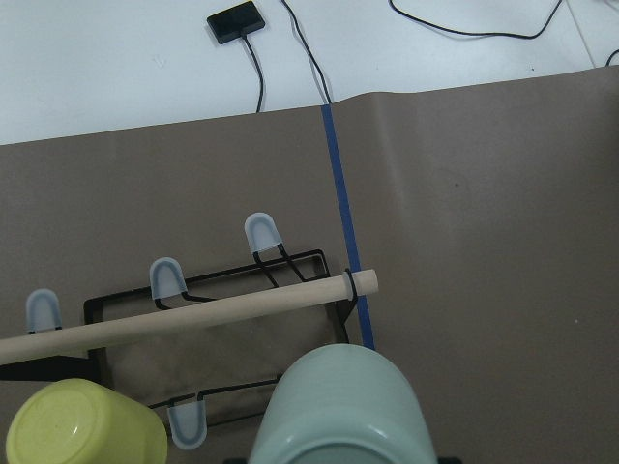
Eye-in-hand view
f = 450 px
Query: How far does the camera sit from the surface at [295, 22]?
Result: ~0.659 m
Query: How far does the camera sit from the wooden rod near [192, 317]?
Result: ~0.246 m
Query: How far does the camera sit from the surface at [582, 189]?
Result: ~0.464 m
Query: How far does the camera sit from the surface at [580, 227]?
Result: ~0.452 m
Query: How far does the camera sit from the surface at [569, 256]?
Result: ~0.443 m
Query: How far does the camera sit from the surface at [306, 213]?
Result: ~0.458 m
